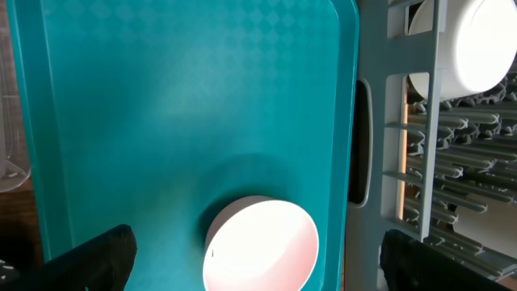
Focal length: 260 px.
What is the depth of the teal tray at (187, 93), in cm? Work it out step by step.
True span ≈ 30.0 cm
Opposite edges: (28, 145), (350, 145)
Span in the image = 350 - 28 = 322 px
Distance from the camera = focal length × true span / span in the image = 260 × 30.0 / 322 = 24.2 cm
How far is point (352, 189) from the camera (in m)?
0.328
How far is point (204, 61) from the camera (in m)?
0.242
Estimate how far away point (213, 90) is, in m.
0.250
